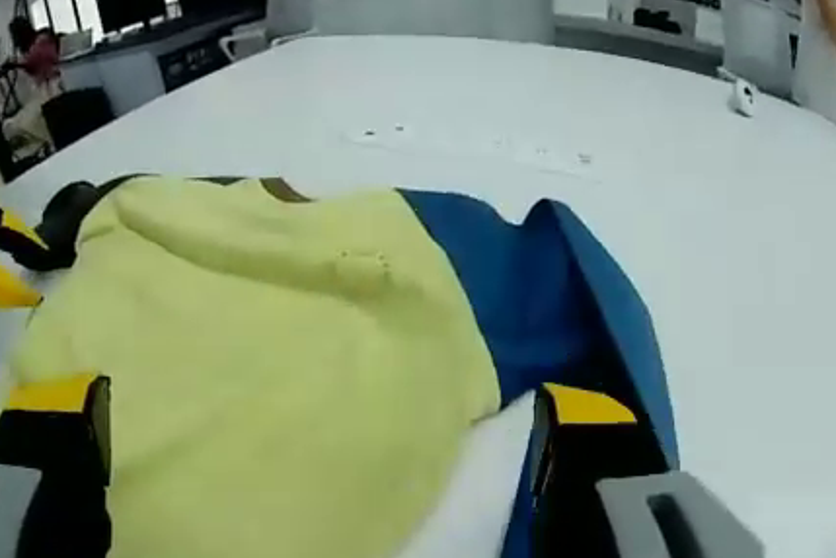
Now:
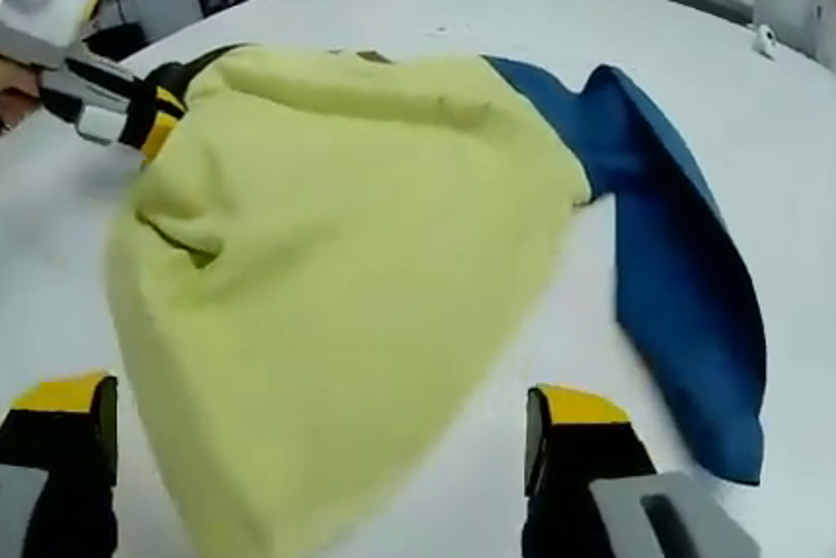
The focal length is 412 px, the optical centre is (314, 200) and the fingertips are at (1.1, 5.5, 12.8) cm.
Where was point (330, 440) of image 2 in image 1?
out of view
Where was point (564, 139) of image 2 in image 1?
[478, 318]
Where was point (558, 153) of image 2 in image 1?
[467, 340]
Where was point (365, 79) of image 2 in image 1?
[257, 230]
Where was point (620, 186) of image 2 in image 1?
[541, 381]
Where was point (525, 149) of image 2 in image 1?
[427, 336]
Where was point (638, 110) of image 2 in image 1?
[578, 265]
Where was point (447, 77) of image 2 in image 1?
[349, 228]
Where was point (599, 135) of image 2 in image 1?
[527, 303]
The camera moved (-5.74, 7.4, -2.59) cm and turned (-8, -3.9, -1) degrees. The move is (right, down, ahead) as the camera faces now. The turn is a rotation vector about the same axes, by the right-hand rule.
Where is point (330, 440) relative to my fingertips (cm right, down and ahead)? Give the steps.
In image 1: out of view, so can't triangulate
Depth ≈ 12.8 cm
Right of the camera ≈ 0.5 cm
Down from the camera ≈ 8.5 cm
From the fingertips = (right, down, depth) - fingertips = (0.5, 8.5, 12.8) - (1.1, 5.5, 12.8) = (-0.6, 3.0, 0.0) cm
Would the fingertips close on that exact spot? no
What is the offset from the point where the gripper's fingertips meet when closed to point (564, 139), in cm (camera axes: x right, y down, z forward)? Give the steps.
In image 1: (478, 318)
Lens distortion: too large to triangulate
Depth ≈ 22.3 cm
Right of the camera ≈ 15.7 cm
Down from the camera ≈ -3.8 cm
From the fingertips = (right, down, depth) - fingertips = (15.7, -3.8, 22.3) - (1.1, 5.5, 12.8) = (14.6, -9.3, 9.5) cm
Would the fingertips close on that exact spot? no
